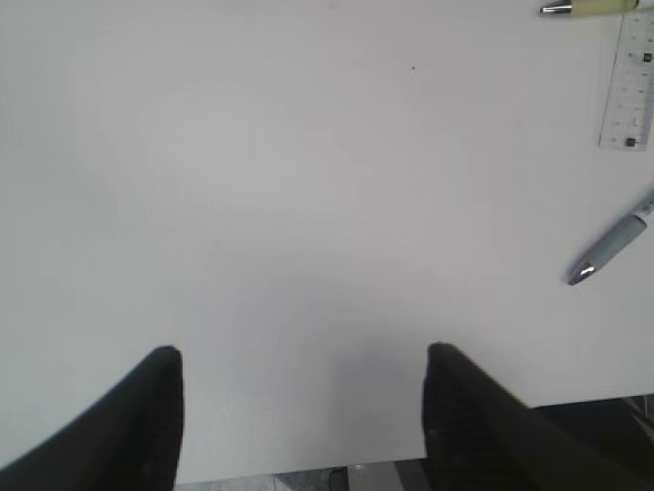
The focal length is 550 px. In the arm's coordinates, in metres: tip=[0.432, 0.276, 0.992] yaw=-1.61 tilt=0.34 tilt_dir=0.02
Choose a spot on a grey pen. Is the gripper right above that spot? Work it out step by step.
Grey pen: at (633, 224)
Where the gripper would land: (305, 280)
Offset right in the picture ~ 0.197 m
Offset up in the picture ~ 0.039 m
Picture right, in the arm's axes = (cos(yaw), sin(yaw)) = (cos(-1.61), sin(-1.61)) = (-0.039, -0.999)
Picture up, in the arm's axes = (-sin(yaw), cos(yaw)) = (0.999, -0.039)
Move = offset right * picture right + offset up * picture up = 0.197 * (-0.039, -0.999) + 0.039 * (0.999, -0.039) = (0.031, -0.198) m
Goal = tip + move = (0.432, 0.276) + (0.031, -0.198) = (0.463, 0.078) m
Distance to move = sqrt(0.031**2 + (-0.198)**2) = 0.200 m
Lined up (within 0.02 m)? 0.200 >= 0.02, so no
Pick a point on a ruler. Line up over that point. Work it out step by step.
Ruler: at (629, 99)
Where the gripper would land: (305, 280)
Offset right in the picture ~ 0.196 m
Offset up in the picture ~ 0.114 m
Picture right, in the arm's axes = (cos(yaw), sin(yaw)) = (cos(-1.61), sin(-1.61)) = (-0.039, -0.999)
Picture up, in the arm's axes = (-sin(yaw), cos(yaw)) = (0.999, -0.039)
Move = offset right * picture right + offset up * picture up = 0.196 * (-0.039, -0.999) + 0.114 * (0.999, -0.039) = (0.106, -0.200) m
Goal = tip + move = (0.432, 0.276) + (0.106, -0.200) = (0.538, 0.076) m
Distance to move = sqrt(0.106**2 + (-0.200)**2) = 0.226 m
Lined up before the move (within 0.02 m)? 0.226 >= 0.02, so no
